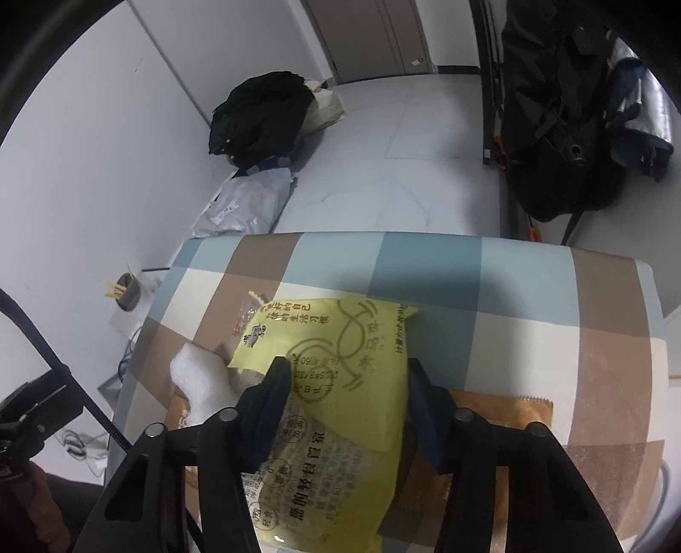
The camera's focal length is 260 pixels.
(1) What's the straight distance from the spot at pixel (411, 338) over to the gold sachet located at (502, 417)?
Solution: ~0.063 m.
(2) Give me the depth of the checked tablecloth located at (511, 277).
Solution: ~0.128 m.
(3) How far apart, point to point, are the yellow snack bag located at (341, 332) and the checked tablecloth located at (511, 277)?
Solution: ~0.100 m.
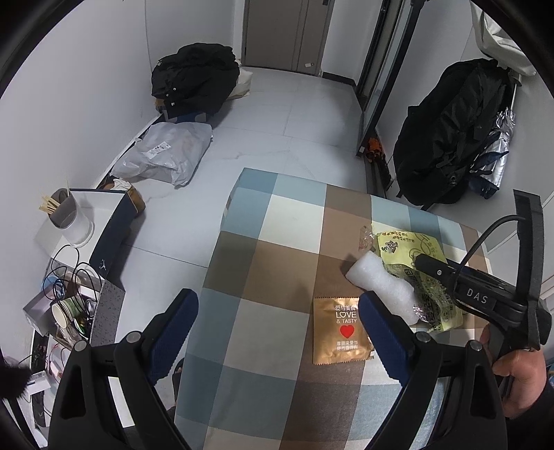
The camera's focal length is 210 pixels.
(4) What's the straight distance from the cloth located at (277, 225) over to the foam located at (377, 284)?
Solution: ~0.119 m.
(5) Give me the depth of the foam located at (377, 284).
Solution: ~0.181 m.
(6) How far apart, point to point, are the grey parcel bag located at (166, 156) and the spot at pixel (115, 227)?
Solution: ~0.358 m.
